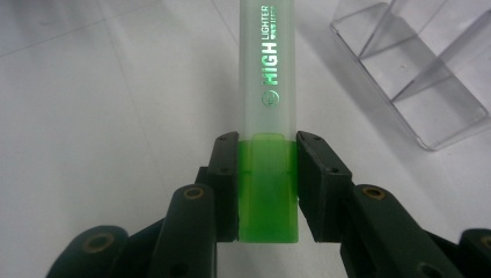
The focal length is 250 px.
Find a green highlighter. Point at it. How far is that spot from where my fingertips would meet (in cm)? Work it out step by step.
Where the fingertips would meet: at (264, 158), depth ≈ 11.2 cm
Green highlighter: at (268, 225), depth ≈ 8.5 cm
Ahead = object depth - fingertip depth = 8.5 - 11.2 = -2.7 cm
Right of the fingertips ≈ -0.1 cm
Down from the fingertips ≈ 2.1 cm
Total distance = √(ahead² + right² + down²) = √((-2.7)² + (-0.1)² + 2.1²) = 3.4 cm
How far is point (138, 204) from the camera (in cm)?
15.8
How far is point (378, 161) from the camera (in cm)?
16.5
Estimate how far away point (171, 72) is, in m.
0.192
